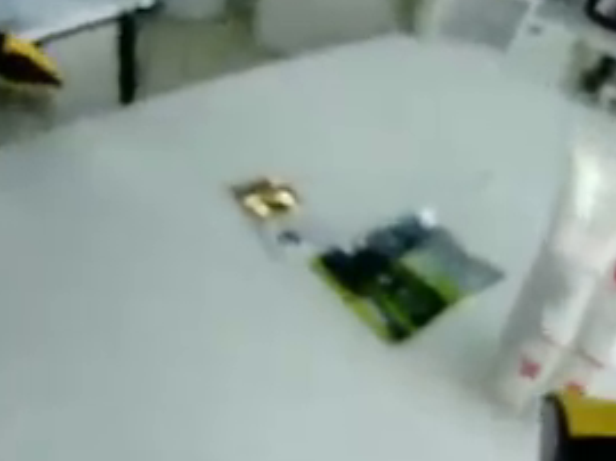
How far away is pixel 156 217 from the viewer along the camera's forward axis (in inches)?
17.69

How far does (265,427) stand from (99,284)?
181mm

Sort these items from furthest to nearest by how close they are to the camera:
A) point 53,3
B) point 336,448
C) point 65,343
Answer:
point 53,3
point 65,343
point 336,448

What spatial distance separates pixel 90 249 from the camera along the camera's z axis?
0.40m

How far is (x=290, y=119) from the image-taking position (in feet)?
2.17

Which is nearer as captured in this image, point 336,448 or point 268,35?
point 336,448

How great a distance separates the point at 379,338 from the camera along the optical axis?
0.37 m

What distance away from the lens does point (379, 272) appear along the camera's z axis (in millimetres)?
431

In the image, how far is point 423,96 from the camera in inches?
32.05

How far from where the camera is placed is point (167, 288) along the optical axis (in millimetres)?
381

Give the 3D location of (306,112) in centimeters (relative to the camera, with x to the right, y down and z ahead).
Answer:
(0.0, -17.0, 69.1)

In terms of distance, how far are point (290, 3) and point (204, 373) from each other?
9.183 ft

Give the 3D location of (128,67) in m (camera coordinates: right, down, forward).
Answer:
(-0.339, -0.307, 0.838)

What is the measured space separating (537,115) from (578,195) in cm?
66.7

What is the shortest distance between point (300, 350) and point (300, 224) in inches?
6.03

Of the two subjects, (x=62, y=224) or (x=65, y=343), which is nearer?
(x=65, y=343)

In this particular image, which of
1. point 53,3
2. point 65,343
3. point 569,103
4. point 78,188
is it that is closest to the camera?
point 65,343

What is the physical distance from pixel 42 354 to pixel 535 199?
569 mm

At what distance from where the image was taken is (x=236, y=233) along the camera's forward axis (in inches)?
17.71

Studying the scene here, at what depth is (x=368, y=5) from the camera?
100.92 inches

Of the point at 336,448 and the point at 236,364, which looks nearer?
the point at 336,448

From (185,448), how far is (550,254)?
0.852 ft

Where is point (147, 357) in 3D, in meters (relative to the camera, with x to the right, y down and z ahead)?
(-0.112, 0.092, 0.323)
